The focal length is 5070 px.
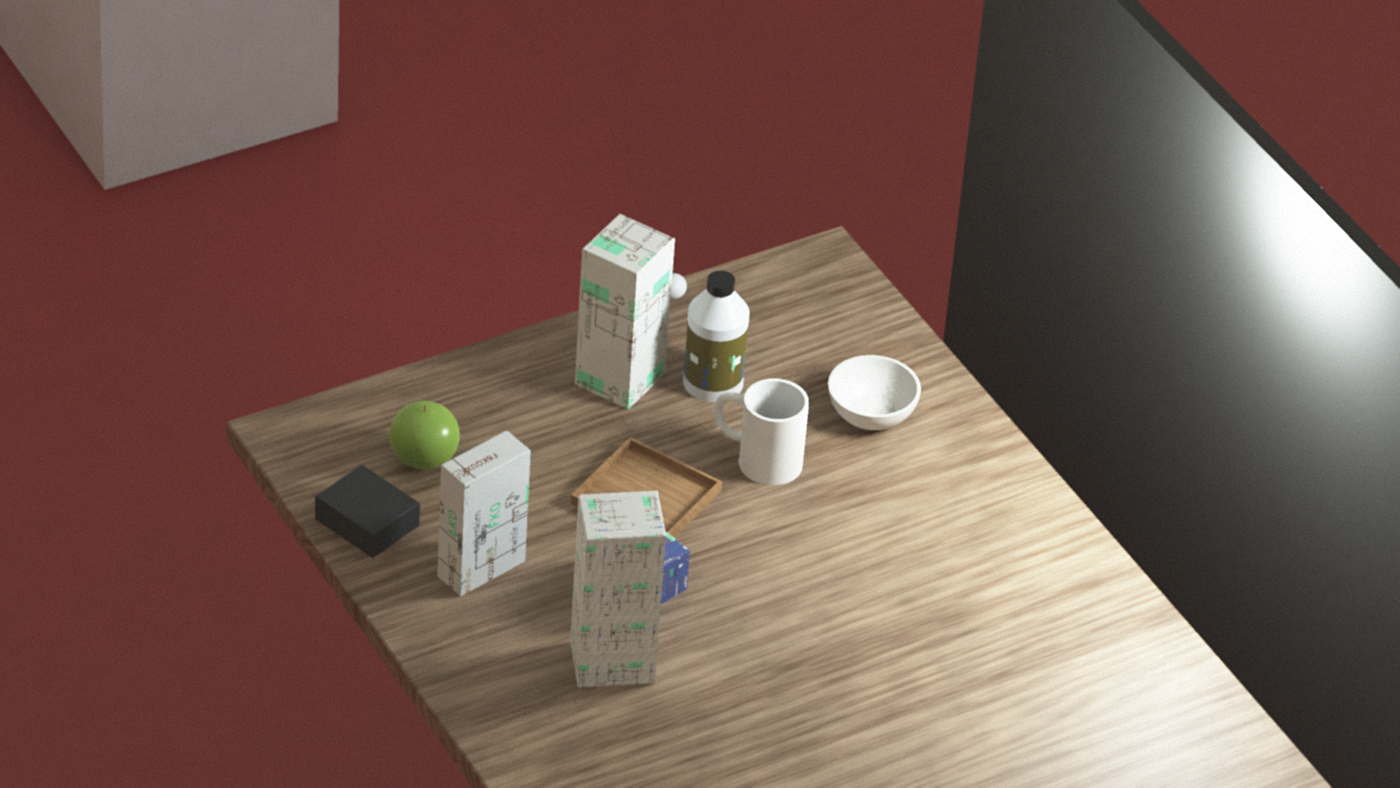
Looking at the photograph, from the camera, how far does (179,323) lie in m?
6.88

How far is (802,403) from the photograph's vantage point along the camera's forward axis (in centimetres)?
537.2

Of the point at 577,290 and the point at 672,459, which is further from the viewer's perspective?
the point at 577,290

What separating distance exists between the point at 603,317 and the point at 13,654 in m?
1.31

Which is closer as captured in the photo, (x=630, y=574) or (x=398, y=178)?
(x=630, y=574)

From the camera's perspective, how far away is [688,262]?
23.077ft

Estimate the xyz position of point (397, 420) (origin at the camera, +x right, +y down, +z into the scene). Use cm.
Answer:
(-31.9, 2.8, 534.8)

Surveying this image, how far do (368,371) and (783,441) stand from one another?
1.57m

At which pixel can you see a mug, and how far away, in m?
[768,430], 5.338 m

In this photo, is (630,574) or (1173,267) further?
(1173,267)

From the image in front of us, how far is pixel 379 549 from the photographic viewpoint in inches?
207.48

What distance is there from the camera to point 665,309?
17.853ft

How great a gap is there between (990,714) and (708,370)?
1.785 ft

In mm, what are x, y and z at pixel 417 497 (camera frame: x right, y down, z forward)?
(-298, 109, 5343)

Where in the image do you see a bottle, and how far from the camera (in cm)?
[716,339], 542.3 cm

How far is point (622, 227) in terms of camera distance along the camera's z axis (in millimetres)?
5393

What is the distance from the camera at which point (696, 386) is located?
215.57 inches

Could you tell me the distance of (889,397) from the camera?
5.50 metres

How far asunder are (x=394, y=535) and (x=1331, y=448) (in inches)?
38.41
